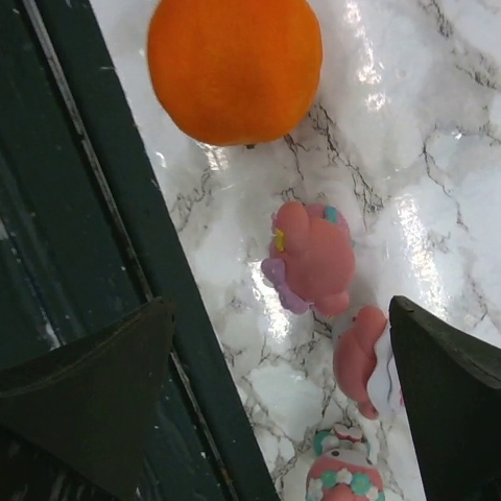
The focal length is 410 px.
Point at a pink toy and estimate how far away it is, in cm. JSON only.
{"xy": [310, 265], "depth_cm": 18.4}
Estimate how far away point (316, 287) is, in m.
0.187
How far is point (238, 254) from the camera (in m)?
0.242
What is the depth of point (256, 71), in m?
0.152
